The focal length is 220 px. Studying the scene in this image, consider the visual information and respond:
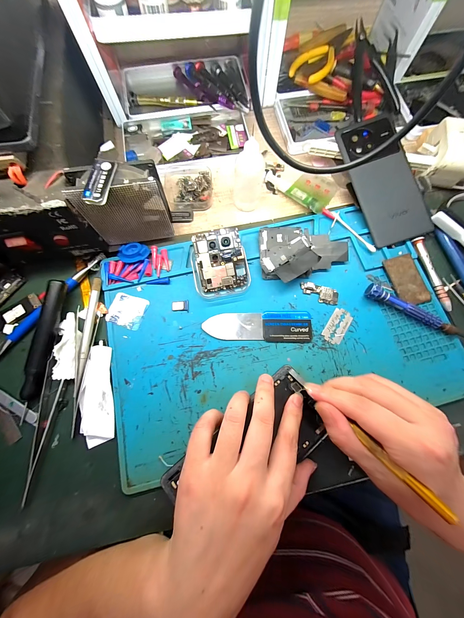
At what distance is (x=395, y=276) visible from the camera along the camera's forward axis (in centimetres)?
25.5

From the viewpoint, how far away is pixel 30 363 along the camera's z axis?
0.220 meters

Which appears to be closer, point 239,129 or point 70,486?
point 70,486

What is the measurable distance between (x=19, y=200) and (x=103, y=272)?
9.0 cm

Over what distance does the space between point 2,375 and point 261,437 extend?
0.900 feet

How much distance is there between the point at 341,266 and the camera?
0.266m

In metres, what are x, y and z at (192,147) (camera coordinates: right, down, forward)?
(-0.057, -0.230, 0.309)

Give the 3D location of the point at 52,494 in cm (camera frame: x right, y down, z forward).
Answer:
(-16.8, 17.4, 20.2)

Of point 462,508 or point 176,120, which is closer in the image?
point 462,508

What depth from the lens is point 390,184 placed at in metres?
0.265

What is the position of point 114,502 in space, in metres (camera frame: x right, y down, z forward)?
(-0.111, 0.182, 0.204)

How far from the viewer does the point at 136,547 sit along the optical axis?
18.2 cm

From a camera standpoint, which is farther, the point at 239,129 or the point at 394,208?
the point at 239,129

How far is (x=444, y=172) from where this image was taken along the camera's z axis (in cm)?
26.9

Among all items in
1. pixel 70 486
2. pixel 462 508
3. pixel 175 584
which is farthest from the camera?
pixel 70 486

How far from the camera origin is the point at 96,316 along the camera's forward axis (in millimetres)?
242

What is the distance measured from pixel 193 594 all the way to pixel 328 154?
438mm

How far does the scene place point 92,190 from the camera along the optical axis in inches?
7.11

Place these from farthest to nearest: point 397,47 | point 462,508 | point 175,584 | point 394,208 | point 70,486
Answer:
point 397,47 → point 394,208 → point 70,486 → point 462,508 → point 175,584

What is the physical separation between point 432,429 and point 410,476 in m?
0.036

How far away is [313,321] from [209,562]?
8.35 inches

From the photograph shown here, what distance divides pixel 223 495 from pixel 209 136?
0.412m

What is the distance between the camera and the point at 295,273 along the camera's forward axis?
0.243m
